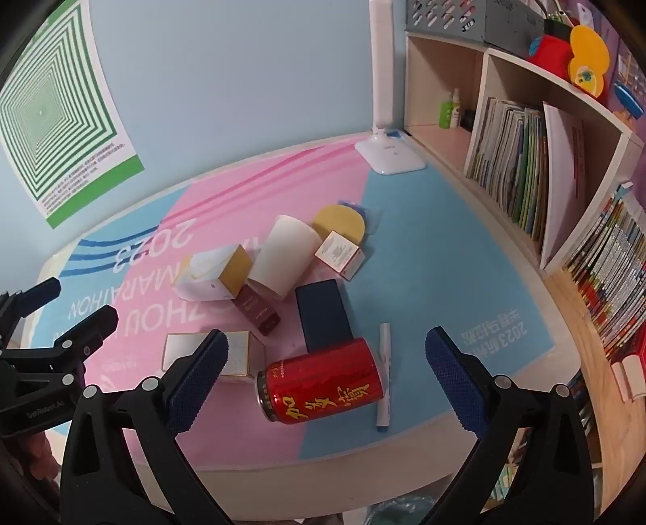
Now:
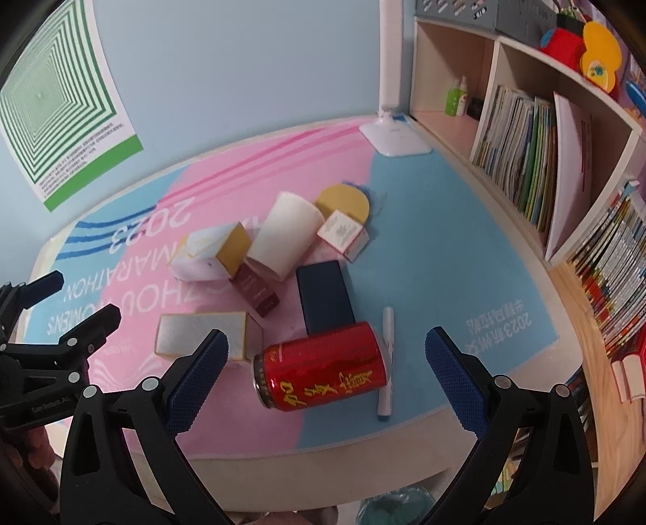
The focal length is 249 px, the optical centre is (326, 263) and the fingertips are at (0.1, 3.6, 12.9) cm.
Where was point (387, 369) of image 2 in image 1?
[384, 382]
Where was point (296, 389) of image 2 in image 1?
[298, 403]
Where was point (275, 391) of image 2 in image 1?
[278, 405]
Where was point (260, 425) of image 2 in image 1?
[263, 438]
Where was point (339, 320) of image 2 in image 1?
[338, 337]
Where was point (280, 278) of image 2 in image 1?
[280, 298]
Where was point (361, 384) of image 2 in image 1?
[359, 397]
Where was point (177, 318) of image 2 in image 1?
[183, 336]
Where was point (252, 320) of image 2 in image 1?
[255, 339]
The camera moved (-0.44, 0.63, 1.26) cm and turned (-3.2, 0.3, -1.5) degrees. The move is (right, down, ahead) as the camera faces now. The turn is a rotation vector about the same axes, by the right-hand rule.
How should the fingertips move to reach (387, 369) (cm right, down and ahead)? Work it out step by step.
In image 1: (384, 382)
Lens distortion: too large to triangulate
Depth by eye ≈ 18.7 cm
Right of the camera ≈ 5.1 cm
Down from the camera ≈ 8.8 cm
Offset = (right, down, depth) − fingertips = (5.1, 8.8, 18.7) − (0.1, 3.6, 12.9) = (5.0, 5.2, 5.8) cm
Between the fingers? no
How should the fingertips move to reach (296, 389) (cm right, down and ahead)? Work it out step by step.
In image 1: (298, 403)
Lens distortion: too large to triangulate
Depth by eye ≈ 17.4 cm
Right of the camera ≈ -2.3 cm
Down from the camera ≈ 9.8 cm
Offset = (right, down, depth) − fingertips = (-2.3, 9.8, 17.4) − (0.1, 3.6, 12.9) = (-2.4, 6.2, 4.5) cm
Between the fingers? no
